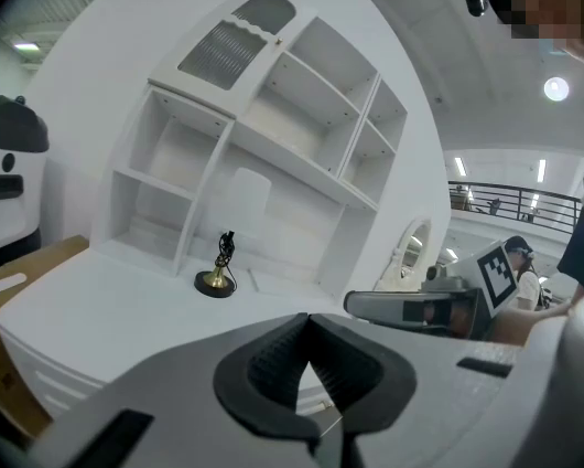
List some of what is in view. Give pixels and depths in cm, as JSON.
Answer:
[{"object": "lamp", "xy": [219, 269], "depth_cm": 50.5}]

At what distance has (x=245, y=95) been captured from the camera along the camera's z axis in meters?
0.401

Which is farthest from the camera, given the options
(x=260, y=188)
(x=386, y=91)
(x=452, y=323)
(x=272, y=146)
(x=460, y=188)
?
(x=460, y=188)

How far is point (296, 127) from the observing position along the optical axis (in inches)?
28.64

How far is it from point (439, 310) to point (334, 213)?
2.762 feet

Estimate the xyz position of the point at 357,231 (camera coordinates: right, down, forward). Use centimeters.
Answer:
(33.2, -1.5, 80.1)

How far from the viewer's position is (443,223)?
1.662 metres

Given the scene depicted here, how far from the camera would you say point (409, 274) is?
140.2cm

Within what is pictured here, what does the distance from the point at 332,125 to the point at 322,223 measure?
1.708 feet

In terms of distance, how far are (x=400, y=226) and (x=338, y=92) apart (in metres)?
1.140

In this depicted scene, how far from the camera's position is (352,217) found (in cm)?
85.8

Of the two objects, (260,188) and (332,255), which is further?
(332,255)

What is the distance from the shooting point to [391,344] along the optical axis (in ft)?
0.194

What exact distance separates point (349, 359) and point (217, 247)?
73.0 centimetres

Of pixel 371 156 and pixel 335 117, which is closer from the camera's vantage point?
pixel 335 117

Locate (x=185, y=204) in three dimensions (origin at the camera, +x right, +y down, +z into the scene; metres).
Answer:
(-0.437, -0.119, 0.628)

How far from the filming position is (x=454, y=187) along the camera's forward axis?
325.9 cm

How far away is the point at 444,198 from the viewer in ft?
5.112
